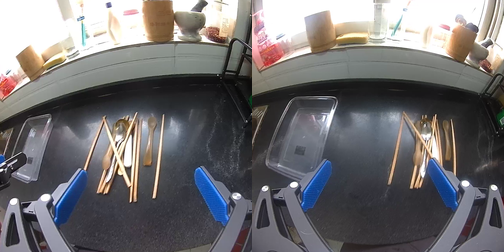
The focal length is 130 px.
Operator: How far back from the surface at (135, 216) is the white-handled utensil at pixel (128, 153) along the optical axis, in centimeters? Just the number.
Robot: 8
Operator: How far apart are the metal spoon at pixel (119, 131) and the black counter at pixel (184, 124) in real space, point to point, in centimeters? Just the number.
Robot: 18
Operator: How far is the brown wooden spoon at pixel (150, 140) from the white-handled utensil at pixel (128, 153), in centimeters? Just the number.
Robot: 7
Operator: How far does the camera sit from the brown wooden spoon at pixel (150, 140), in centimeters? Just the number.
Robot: 35
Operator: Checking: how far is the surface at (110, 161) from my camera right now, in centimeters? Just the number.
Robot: 33
